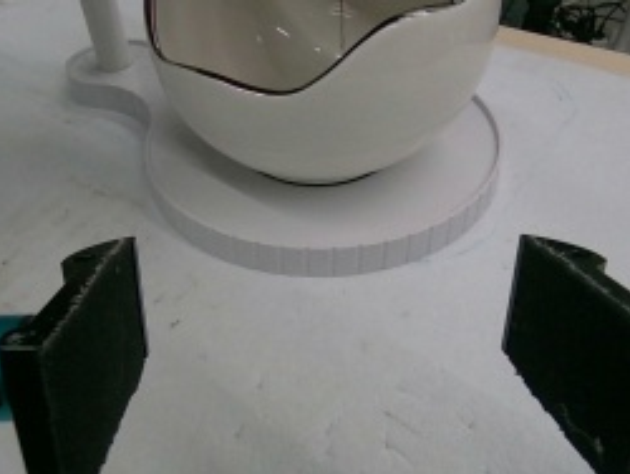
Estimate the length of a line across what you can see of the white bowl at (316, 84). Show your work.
Actual span ≈ 11.3 cm
Opposite edges: (165, 92), (472, 92)
Apparent span = 472 − 165 = 307 px
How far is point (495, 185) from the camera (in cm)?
23.8
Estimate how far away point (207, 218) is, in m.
0.222
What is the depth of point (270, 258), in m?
0.213
